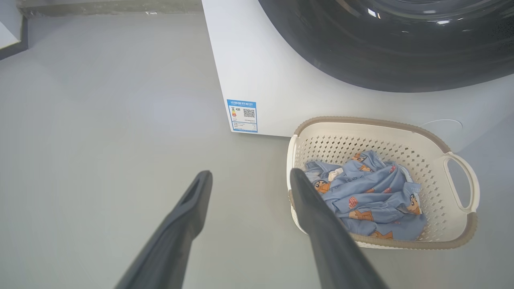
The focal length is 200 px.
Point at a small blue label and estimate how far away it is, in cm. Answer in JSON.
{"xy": [241, 108], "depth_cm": 45.9}
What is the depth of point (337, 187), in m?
0.396
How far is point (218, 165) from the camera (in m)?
0.504
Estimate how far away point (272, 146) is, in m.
0.533
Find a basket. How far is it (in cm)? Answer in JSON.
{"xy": [329, 139], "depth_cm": 43.7}
